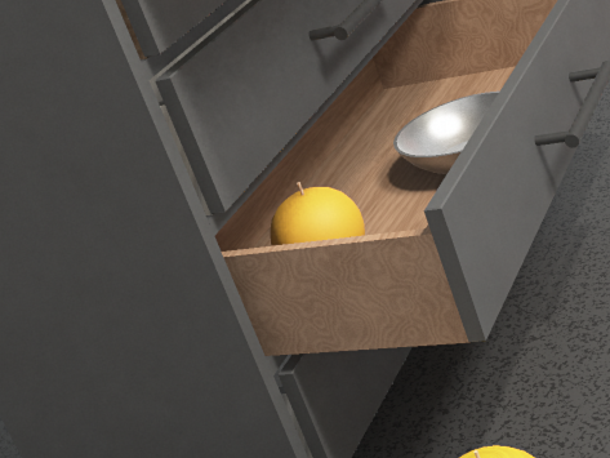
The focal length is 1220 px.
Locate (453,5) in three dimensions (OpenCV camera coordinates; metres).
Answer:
(0.146, -0.220, 1.196)

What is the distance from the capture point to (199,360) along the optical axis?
86.5 centimetres

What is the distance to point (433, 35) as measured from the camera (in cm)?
122.1

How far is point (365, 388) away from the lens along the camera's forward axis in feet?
3.121

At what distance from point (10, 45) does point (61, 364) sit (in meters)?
0.258

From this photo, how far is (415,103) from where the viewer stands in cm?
120.5

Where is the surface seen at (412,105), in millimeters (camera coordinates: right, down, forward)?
(106, -123, 1206)

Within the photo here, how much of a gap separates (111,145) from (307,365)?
0.705 ft

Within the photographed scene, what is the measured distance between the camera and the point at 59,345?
0.915 metres

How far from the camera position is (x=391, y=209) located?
3.291 feet

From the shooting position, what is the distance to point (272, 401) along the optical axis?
33.75 inches

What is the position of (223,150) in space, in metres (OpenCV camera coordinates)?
(-0.054, -0.052, 0.815)

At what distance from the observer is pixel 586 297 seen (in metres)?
1.029

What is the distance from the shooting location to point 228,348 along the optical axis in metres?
0.848
